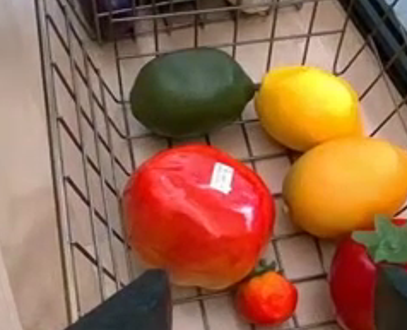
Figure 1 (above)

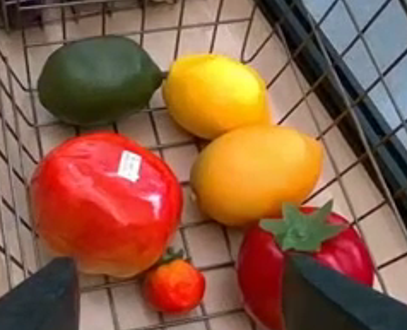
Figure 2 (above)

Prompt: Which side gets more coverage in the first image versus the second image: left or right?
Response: left

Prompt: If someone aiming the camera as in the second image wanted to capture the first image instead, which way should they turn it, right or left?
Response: left

